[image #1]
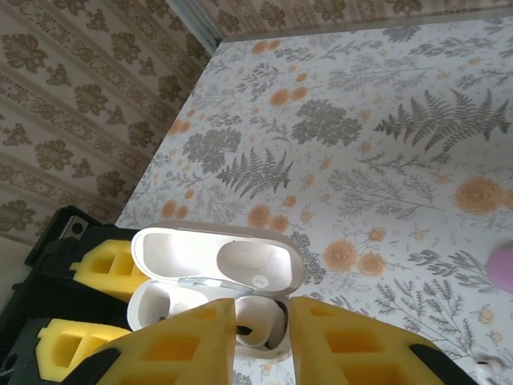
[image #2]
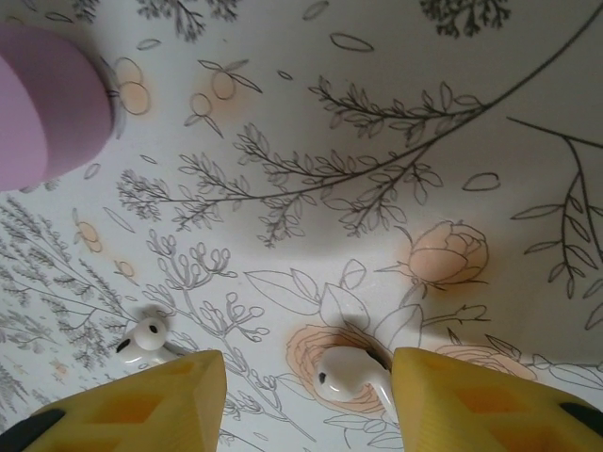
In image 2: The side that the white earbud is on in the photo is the left.
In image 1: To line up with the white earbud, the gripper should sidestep right.
